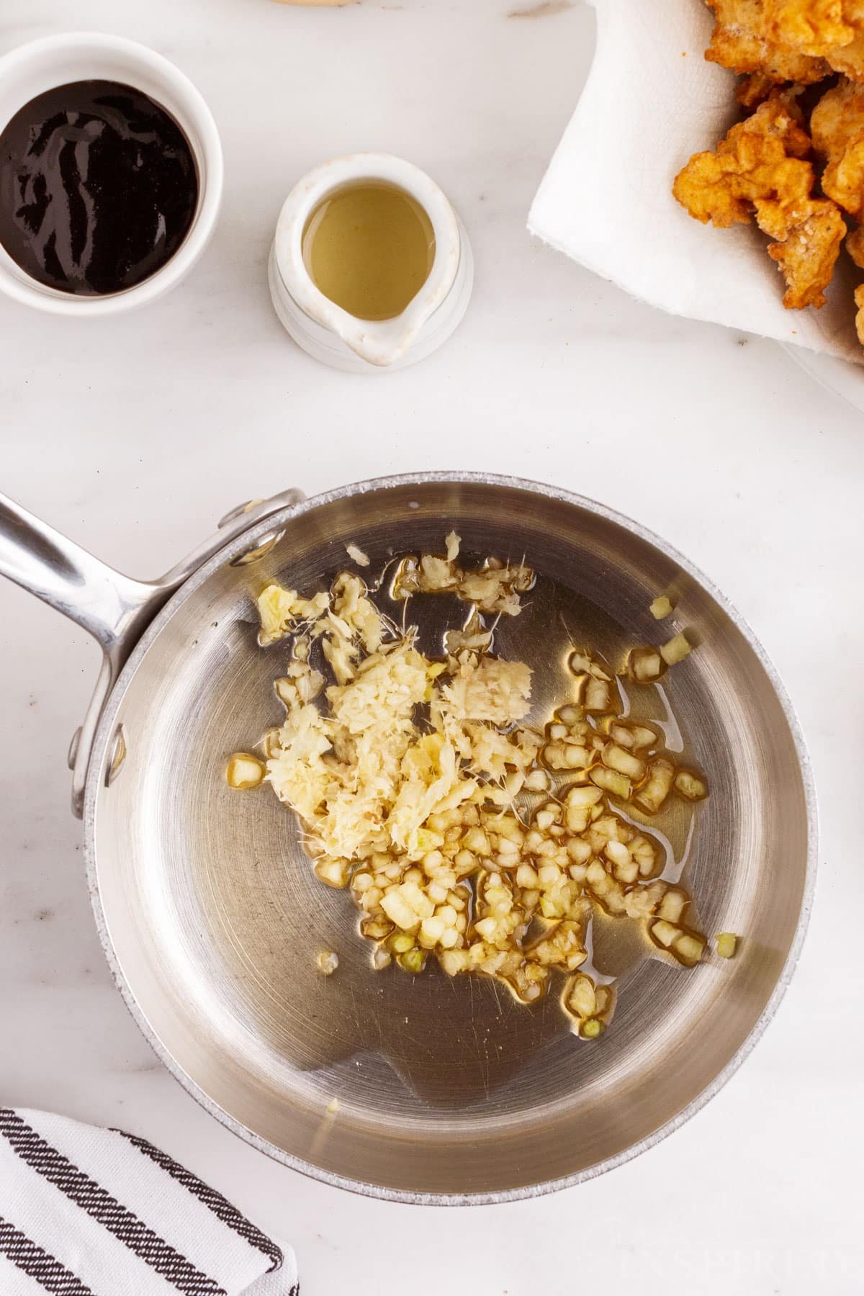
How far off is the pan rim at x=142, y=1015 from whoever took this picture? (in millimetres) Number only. 387
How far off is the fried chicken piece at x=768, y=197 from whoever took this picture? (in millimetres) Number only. 388
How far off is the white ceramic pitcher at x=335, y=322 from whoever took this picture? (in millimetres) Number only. 391
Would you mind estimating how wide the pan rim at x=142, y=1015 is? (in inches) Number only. 7.9
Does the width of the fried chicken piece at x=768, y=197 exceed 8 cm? no
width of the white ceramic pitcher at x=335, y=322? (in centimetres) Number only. 5.7
